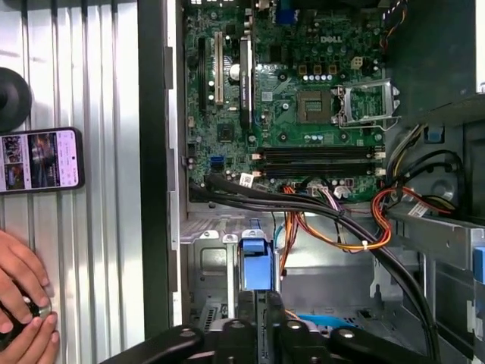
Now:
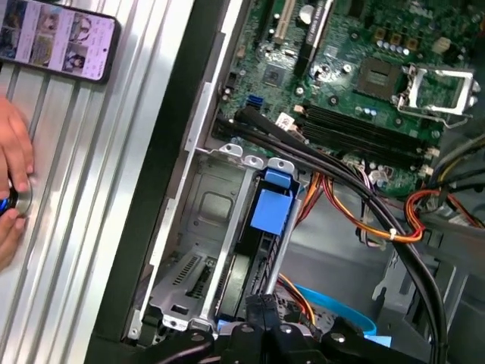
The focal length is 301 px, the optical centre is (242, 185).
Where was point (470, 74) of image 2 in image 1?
[388, 82]
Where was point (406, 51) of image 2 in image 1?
[330, 77]
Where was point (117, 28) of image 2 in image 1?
[78, 134]
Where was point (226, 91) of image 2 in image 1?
[190, 160]
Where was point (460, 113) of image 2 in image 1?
[390, 116]
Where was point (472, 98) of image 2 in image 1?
[395, 102]
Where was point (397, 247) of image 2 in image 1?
[373, 252]
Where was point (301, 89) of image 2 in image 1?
[253, 137]
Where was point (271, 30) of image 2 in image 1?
[211, 96]
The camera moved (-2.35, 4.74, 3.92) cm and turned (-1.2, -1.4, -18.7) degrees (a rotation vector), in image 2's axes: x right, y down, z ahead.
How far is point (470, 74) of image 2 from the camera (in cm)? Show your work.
Same point in image 1: (388, 82)
Lens distortion: small
Without the rotation = (388, 82) rotated by (1.2, 1.4, 18.7) degrees = (425, 128)
Parallax in y = 128 - 74 = 54 px
Pixels from centre = 128 - 185 = -57 px
Depth = (focal length × move down - pixels from centre × move ahead) / parallax = (301 × 4.74 - (-57) × 3.92) / 54 = (1426.74 - (-223.44)) / 54 = 1650.18 / 54 = 30.6 cm
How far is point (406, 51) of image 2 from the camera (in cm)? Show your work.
Same point in image 1: (330, 77)
Lens distortion: small
Without the rotation = (330, 77) rotated by (1.2, 1.4, 18.7) degrees = (370, 105)
Parallax in y = 105 - 51 = 54 px
Pixels from centre = 105 - 185 = -80 px
Depth = (focal length × move down - pixels from centre × move ahead) / parallax = (301 × 4.74 - (-80) × 3.92) / 54 = (1426.74 - (-313.6)) / 54 = 1740.34 / 54 = 32.2 cm
